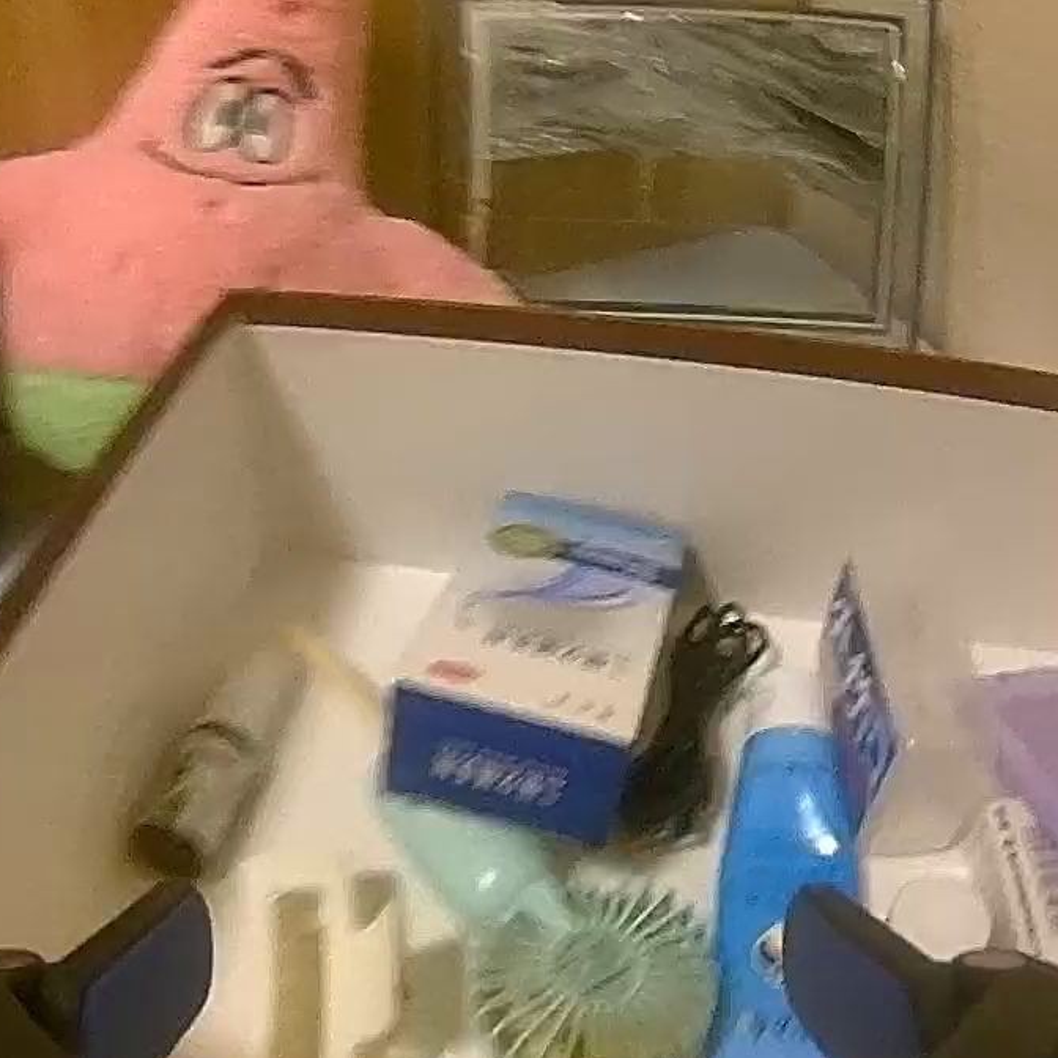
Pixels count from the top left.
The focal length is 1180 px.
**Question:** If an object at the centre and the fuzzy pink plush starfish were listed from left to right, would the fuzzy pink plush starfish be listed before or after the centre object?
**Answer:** before

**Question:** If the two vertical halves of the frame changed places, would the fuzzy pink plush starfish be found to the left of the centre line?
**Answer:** no

